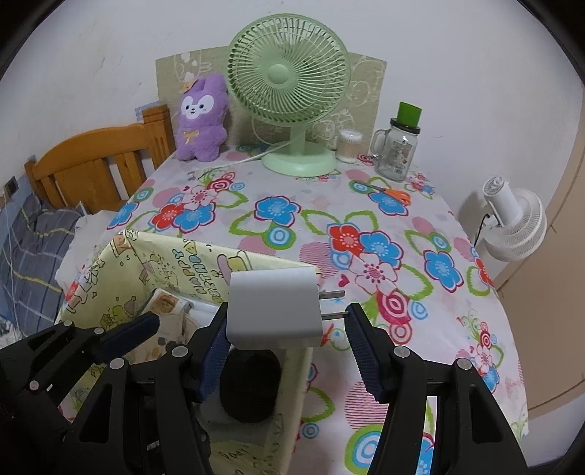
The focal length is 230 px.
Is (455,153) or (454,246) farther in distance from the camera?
(455,153)

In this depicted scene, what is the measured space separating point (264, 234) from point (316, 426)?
0.828 feet

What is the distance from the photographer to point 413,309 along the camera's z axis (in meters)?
0.247

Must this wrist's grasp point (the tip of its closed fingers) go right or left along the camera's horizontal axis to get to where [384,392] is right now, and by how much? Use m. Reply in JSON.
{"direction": "right", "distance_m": 0.031}

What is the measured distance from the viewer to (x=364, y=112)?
1.583 feet

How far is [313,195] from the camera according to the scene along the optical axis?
0.399 meters

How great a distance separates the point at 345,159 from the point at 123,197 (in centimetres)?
78.7

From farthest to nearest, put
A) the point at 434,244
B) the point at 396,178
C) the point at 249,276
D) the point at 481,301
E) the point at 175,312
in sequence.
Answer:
the point at 396,178 → the point at 434,244 → the point at 481,301 → the point at 175,312 → the point at 249,276

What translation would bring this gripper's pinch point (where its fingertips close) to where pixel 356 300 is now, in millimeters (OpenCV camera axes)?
(77, 23, 125)

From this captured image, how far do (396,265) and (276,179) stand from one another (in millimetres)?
276

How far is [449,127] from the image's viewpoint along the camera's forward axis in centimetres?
46.5

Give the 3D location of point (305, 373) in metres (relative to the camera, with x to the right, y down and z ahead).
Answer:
(0.008, 0.068, 0.112)

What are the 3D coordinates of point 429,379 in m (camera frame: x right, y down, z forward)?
(0.050, 0.047, 0.060)

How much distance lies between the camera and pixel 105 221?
0.408 metres

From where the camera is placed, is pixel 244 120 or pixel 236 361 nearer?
pixel 236 361

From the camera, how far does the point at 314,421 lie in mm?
162

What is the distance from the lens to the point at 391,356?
0.072 m

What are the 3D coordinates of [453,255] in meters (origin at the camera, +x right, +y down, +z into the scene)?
(0.285, 0.008, 0.318)

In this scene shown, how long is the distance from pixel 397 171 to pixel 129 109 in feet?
2.503

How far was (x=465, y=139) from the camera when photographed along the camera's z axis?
1.565ft

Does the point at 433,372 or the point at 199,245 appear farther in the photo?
the point at 199,245

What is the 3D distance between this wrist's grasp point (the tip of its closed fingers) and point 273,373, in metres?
0.075

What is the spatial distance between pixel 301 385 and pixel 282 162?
0.426 metres

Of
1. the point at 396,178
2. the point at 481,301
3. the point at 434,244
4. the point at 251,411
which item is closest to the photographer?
the point at 251,411

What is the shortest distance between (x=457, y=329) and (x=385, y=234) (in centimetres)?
18.6

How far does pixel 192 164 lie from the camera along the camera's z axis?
472 mm

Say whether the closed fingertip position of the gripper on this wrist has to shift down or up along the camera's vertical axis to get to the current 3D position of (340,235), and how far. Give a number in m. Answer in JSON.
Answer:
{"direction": "up", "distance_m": 0.058}
